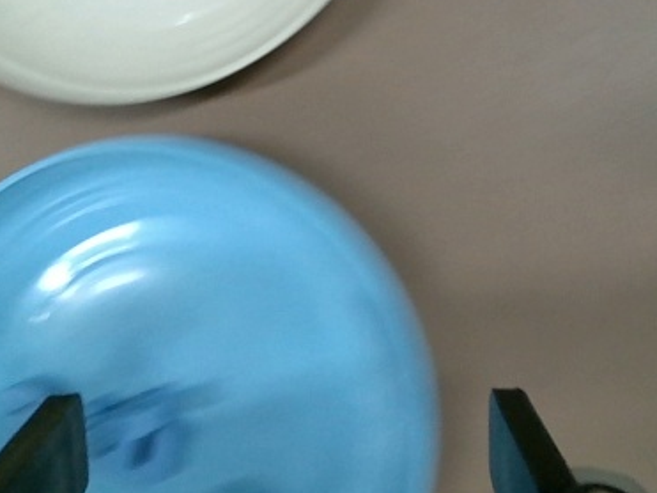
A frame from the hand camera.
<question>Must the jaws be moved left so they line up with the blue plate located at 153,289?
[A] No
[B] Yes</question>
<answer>B</answer>
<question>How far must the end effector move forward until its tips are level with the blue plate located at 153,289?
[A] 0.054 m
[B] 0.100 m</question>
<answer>B</answer>
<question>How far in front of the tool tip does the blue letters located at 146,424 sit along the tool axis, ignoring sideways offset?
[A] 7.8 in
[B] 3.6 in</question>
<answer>B</answer>
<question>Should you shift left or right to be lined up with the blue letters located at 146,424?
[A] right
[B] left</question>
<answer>B</answer>
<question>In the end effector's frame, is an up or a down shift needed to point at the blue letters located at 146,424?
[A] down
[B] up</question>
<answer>A</answer>
